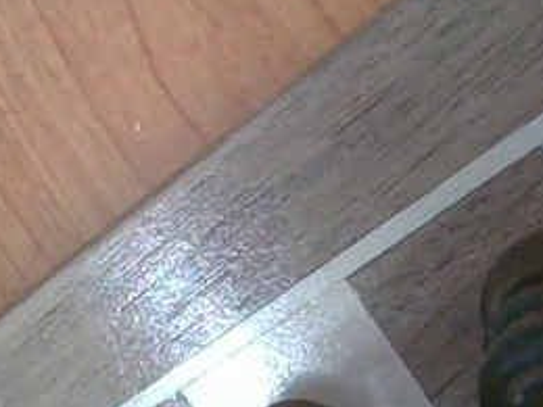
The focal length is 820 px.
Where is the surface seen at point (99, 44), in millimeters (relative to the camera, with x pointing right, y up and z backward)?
(-30, 28, -146)

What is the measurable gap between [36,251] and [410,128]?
8.1 cm

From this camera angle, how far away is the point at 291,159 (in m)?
0.11

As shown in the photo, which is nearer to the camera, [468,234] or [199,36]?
[468,234]

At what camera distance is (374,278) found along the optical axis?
0.11 m

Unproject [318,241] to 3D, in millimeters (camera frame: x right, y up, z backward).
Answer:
(6, -5, -111)

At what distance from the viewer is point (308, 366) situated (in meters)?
0.11

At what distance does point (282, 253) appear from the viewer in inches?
4.43

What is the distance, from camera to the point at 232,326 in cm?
11.6

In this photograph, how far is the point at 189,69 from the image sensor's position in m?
0.14

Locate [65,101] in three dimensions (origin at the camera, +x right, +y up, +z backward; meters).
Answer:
(-0.037, 0.018, -0.149)

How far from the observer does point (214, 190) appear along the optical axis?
0.12 metres

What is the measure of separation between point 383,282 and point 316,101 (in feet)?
0.08

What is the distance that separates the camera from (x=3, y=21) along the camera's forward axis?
15.2 centimetres

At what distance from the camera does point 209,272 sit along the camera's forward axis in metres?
0.12

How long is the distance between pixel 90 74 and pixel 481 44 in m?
0.07

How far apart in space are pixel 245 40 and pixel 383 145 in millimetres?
41

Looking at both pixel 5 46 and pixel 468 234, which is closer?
pixel 468 234

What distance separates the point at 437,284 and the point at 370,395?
1.8 cm

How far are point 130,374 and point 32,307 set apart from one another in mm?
19
